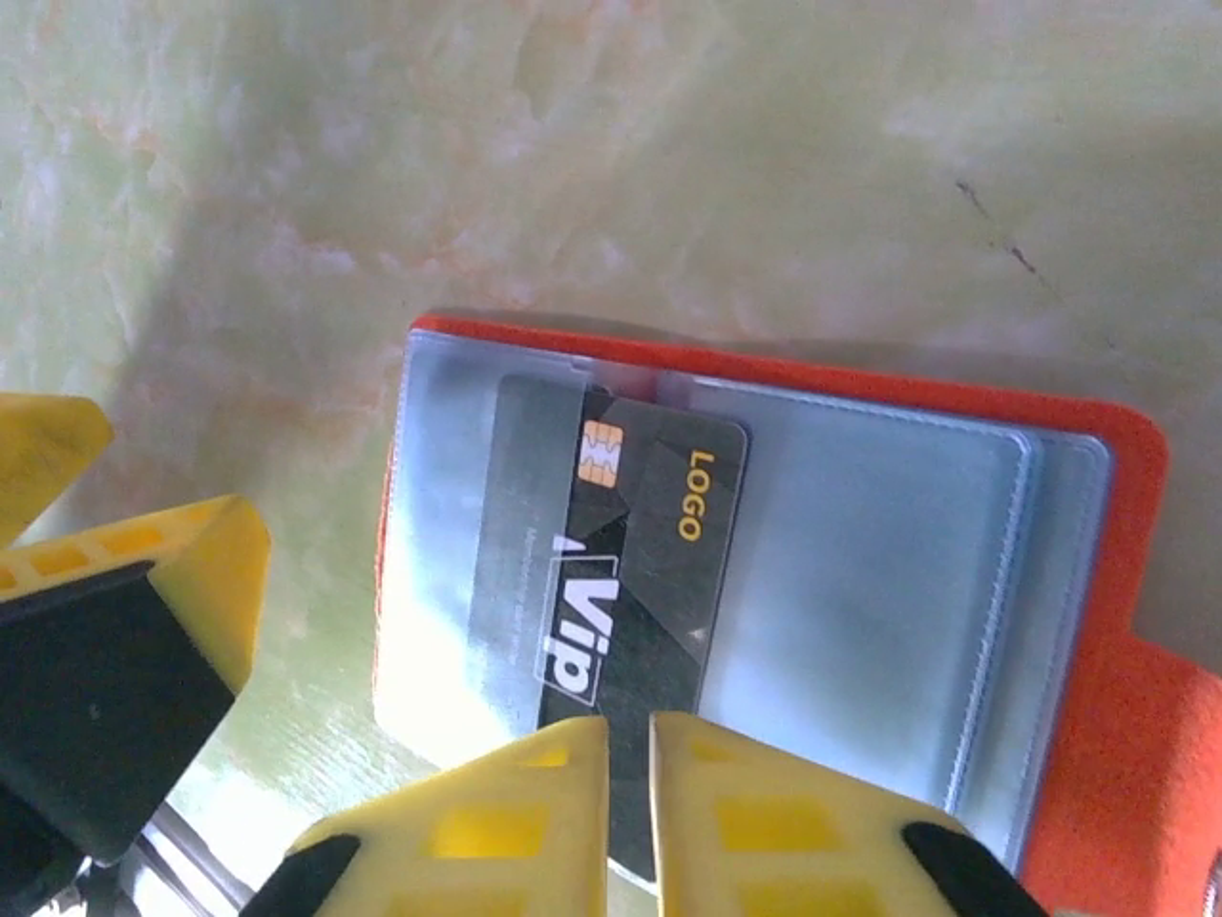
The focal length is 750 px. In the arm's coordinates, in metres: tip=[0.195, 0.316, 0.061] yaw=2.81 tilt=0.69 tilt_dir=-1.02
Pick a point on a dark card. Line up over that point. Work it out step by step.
Dark card: pixel (611, 554)
Where the gripper would land: (753, 669)
Offset right in the image ≈ -0.027 m
Offset up in the image ≈ 0.018 m
Image right, in the arm's axes = (cos(yaw), sin(yaw)) = (cos(2.81), sin(2.81)) = (-0.946, 0.326)
Image up, in the arm's axes = (-sin(yaw), cos(yaw)) = (-0.326, -0.946)
Move = offset right * image right + offset up * image up = -0.027 * (-0.946, 0.326) + 0.018 * (-0.326, -0.946) = (0.020, -0.026) m
Target = tip + move = (0.195, 0.316) + (0.020, -0.026) = (0.215, 0.290) m
Length of the move = sqrt(0.020^2 + (-0.026)^2) = 0.033 m
Already lined up (within 0.02 m)? 0.033 >= 0.02, so no
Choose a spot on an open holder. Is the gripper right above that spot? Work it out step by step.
Open holder: pixel (1117, 631)
Where the gripper would land: (753, 669)
Offset right in the image ≈ 0.051 m
Offset up in the image ≈ 0.010 m
Image right, in the arm's axes = (cos(yaw), sin(yaw)) = (cos(2.81), sin(2.81)) = (-0.946, 0.326)
Image up, in the arm's axes = (-sin(yaw), cos(yaw)) = (-0.326, -0.946)
Move = offset right * image right + offset up * image up = 0.051 * (-0.946, 0.326) + 0.010 * (-0.326, -0.946) = (-0.052, 0.007) m
Target = tip + move = (0.195, 0.316) + (-0.052, 0.007) = (0.143, 0.323) m
Length of the move = sqrt((-0.052)^2 + 0.007^2) = 0.052 m
Lined up (within 0.02 m)? 0.052 >= 0.02, so no
